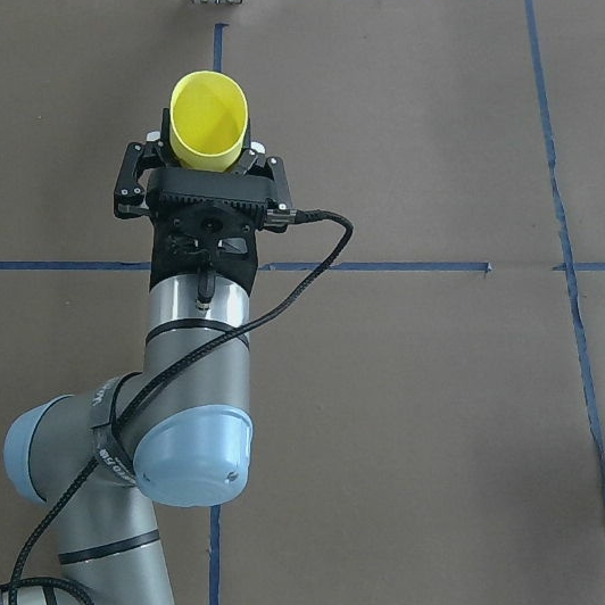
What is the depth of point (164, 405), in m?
0.52
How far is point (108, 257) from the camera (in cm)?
89.9
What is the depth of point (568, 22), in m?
1.02
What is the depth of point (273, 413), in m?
0.84
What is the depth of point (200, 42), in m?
1.01
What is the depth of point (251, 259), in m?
0.56
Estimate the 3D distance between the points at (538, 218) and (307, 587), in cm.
50.2
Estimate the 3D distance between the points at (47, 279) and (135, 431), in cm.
41.4
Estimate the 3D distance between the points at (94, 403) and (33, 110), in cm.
55.6
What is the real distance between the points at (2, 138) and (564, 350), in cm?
69.3
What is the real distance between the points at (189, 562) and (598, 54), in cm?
80.9
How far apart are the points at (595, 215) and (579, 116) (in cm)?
13.9
